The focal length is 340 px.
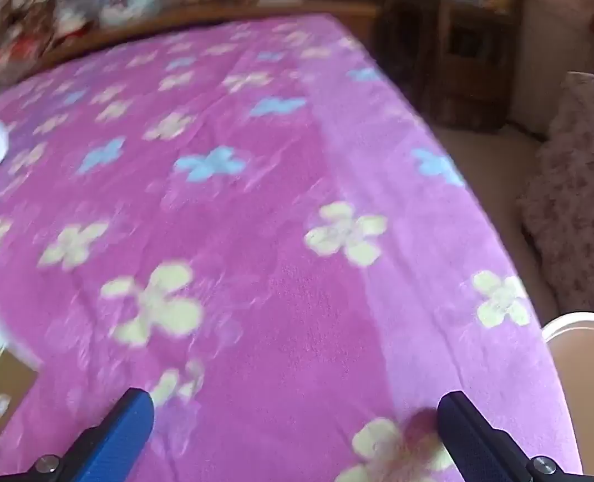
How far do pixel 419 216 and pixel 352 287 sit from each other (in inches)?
2.34

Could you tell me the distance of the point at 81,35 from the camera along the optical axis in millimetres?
1017

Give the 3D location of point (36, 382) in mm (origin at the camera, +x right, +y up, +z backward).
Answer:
(-114, -56, -107)

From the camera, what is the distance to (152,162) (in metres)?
0.21

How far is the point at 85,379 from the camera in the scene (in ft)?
0.36

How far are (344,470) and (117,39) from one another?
1.44 meters

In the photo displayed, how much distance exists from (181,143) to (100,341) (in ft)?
0.49

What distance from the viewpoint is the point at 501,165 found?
99.0cm

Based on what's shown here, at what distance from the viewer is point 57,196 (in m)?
0.19

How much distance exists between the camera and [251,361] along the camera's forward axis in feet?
0.38

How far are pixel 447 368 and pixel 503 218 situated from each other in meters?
0.87

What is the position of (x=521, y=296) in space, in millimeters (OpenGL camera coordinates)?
(107, -22, -135)

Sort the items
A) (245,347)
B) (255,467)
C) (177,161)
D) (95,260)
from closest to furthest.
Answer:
(255,467) < (245,347) < (95,260) < (177,161)

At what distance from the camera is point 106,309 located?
13.2 centimetres

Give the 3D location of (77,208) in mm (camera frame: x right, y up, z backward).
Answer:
(-137, 26, -183)

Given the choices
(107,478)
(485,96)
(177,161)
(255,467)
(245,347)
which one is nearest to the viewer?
(107,478)

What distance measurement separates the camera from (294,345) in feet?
0.40

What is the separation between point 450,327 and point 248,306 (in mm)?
83

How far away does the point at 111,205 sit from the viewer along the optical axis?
7.13 inches

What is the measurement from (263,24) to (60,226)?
500 mm

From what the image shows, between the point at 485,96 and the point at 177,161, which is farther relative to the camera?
the point at 485,96

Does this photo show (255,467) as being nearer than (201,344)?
Yes

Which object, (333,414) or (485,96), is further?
(485,96)
